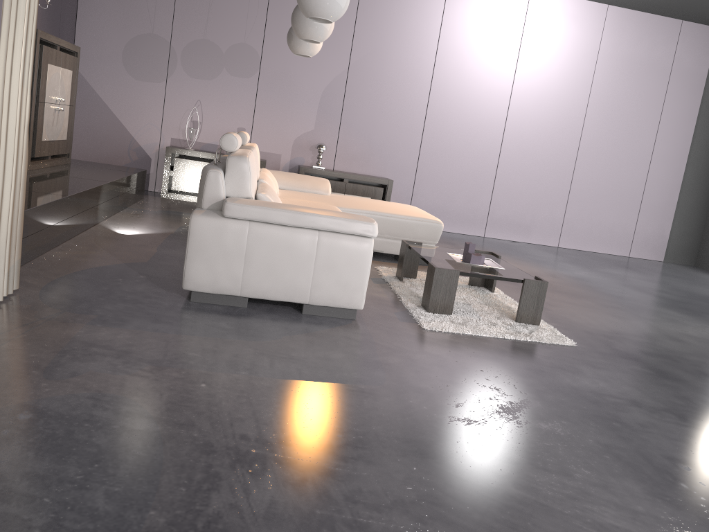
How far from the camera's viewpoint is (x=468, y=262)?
384cm

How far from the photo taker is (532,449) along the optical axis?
2052mm

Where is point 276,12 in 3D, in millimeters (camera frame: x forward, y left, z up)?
(6883, 874, 2500)

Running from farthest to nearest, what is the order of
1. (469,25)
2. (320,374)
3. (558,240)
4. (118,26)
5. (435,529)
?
(558,240) > (469,25) > (118,26) > (320,374) > (435,529)

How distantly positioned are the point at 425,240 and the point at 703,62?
510 centimetres

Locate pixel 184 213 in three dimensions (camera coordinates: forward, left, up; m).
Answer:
(5.87, 1.63, 0.22)

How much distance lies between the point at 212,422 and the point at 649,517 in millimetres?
1303

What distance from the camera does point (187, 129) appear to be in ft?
22.9

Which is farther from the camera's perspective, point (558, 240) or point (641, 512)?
point (558, 240)

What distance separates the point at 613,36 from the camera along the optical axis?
7.46 m

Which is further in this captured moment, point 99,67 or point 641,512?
point 99,67

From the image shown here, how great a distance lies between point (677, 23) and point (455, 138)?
3110 millimetres

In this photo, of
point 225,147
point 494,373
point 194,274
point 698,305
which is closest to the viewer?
point 494,373

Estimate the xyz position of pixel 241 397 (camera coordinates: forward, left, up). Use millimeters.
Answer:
(2098, 385, -552)

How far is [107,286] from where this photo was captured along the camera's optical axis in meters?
3.12

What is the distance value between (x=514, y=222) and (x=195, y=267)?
5.45m

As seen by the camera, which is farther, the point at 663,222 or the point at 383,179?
the point at 663,222

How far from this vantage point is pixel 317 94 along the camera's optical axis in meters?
7.10

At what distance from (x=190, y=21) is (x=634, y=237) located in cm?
606

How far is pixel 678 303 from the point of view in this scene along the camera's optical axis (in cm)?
522

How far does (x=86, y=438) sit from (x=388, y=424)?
0.94 metres

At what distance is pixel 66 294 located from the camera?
2.89m

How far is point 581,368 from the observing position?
9.84ft
